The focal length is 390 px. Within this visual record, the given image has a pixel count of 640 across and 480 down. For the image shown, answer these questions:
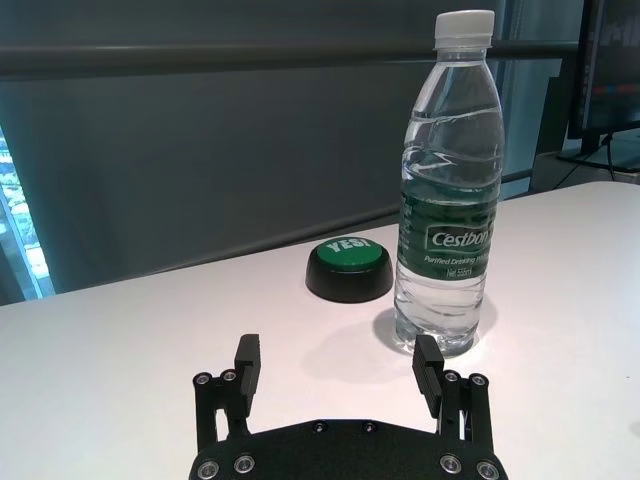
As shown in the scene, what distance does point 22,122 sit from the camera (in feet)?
2.188

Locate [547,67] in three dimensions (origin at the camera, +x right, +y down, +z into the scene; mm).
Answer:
(719, -536, 1210)

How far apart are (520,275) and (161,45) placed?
1.787 ft

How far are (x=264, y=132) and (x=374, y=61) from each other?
0.264 meters

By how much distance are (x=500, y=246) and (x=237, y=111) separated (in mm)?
568

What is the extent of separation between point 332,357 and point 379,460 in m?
0.198

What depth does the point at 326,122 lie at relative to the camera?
2.919ft

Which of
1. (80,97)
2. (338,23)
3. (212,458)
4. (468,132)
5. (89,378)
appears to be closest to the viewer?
(212,458)

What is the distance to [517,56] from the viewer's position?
37.55 inches

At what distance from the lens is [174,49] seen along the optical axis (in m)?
0.553

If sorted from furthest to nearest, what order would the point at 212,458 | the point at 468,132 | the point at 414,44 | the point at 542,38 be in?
the point at 542,38 > the point at 414,44 > the point at 468,132 > the point at 212,458

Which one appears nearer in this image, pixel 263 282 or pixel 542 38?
pixel 263 282

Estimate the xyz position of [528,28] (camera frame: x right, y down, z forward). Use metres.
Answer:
(0.691, -0.689, 1.267)

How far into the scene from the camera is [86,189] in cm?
73.9

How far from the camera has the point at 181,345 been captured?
310 millimetres

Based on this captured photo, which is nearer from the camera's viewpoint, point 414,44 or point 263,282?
point 263,282

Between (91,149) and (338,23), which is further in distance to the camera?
(338,23)

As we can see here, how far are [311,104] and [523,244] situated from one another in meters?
0.562

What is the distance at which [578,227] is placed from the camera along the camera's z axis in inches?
19.59

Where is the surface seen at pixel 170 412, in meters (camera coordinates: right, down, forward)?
(-0.094, 0.111, 0.249)

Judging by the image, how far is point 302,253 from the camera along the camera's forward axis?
456 mm

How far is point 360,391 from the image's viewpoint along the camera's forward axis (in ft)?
0.851

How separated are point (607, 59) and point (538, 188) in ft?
1.289
